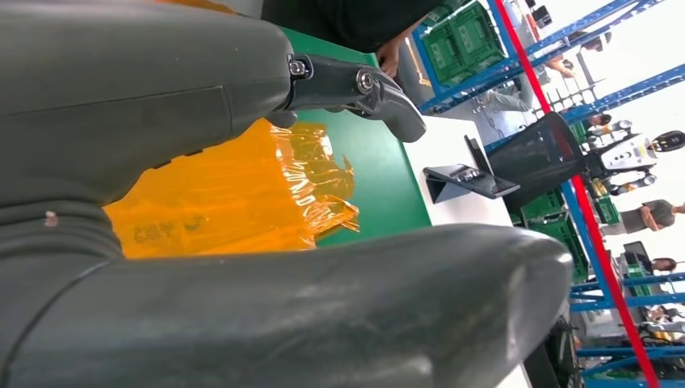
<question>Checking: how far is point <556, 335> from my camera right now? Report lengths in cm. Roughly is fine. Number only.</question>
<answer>86</answer>
